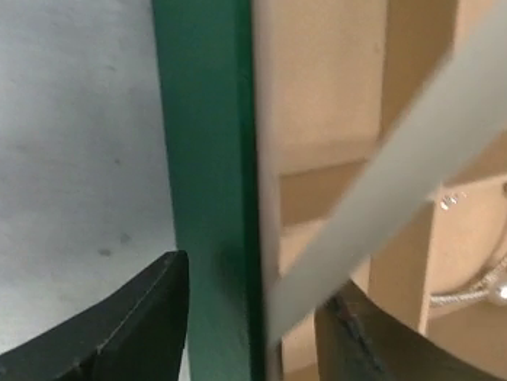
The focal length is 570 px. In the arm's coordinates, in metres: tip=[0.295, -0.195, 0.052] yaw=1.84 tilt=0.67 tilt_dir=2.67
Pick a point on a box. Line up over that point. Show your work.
Box: at (207, 67)
Spot straight below the gripper: (249, 270)
Gap right in the image ≈ -0.011 m
Gap up in the image ≈ 0.054 m
Image right, in the arm's axes = (cos(yaw), sin(yaw)) = (cos(1.84), sin(1.84)) = (-0.266, 0.964)
Image up, in the arm's axes = (-sin(yaw), cos(yaw)) = (-0.964, -0.266)
Move = gap right × image right + gap up × image up = -0.011 × (-0.266, 0.964) + 0.054 × (-0.964, -0.266) = (-0.049, -0.025) m
Goal = tip + move = (0.295, -0.195) + (-0.049, -0.025) = (0.246, -0.220) m
Length of the move = √((-0.049)² + (-0.025)²) = 0.055 m
Lined up to begin with (within 0.02 m)? 0.055 ≥ 0.02, so no
